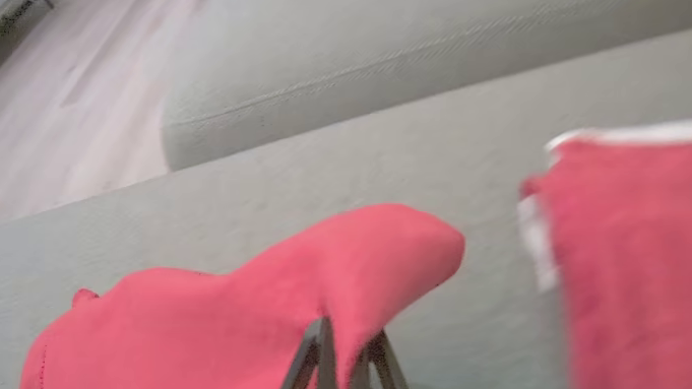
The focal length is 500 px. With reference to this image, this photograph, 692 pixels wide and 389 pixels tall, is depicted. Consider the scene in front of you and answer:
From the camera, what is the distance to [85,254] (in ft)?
1.089

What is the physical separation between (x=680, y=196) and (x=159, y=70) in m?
1.614

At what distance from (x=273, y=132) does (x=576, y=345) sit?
39.1 centimetres

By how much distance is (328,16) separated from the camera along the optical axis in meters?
0.499

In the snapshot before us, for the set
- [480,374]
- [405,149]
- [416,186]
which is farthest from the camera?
[405,149]

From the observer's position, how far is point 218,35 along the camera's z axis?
0.570 meters

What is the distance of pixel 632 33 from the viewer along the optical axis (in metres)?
0.405

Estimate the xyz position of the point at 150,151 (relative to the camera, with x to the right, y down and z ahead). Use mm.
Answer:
(-474, -101, 1245)

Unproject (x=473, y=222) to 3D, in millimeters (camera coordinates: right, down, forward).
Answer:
(57, 13, 228)

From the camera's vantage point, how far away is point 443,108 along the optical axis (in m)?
0.318

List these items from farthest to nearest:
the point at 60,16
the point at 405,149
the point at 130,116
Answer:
the point at 60,16
the point at 130,116
the point at 405,149

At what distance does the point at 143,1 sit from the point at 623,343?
7.676 feet

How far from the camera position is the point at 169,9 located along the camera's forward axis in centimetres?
194.1

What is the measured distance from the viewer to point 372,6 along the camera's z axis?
1.579ft

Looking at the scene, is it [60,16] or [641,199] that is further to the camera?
[60,16]

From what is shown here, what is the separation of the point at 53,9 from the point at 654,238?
3.172 meters

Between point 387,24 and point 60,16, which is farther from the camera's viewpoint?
point 60,16

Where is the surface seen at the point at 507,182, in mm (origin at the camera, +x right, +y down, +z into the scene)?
(75, -5, 240)

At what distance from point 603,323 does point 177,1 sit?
2.076 metres

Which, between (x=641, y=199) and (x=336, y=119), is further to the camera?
(x=336, y=119)

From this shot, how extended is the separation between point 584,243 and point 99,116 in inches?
63.60

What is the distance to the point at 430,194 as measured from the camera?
25.2 centimetres

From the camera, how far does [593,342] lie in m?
0.129
